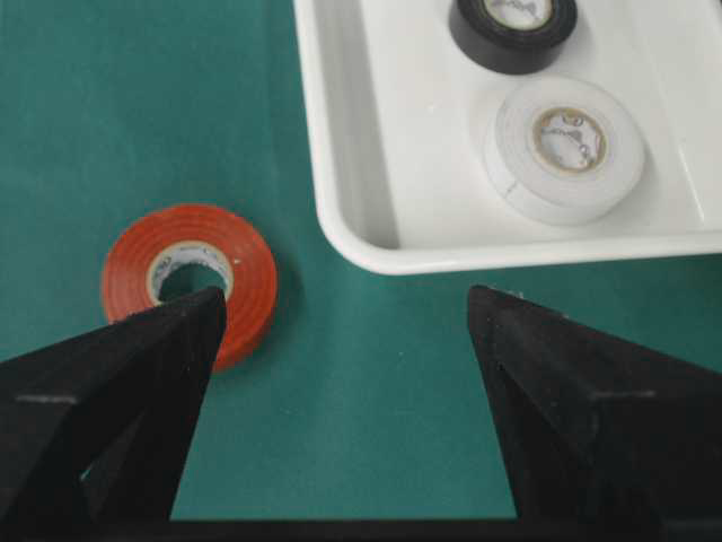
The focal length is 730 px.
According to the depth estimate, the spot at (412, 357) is 33.3 centimetres from the camera.
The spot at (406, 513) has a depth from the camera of 30.8 centimetres.
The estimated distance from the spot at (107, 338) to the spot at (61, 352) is 0.9 centimetres.
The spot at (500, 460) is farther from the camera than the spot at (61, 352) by 21.2 centimetres.
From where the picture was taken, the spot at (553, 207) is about 35.0 centimetres away.
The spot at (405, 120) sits 37.9 centimetres from the camera.
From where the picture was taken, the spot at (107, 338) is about 11.6 centimetres away.
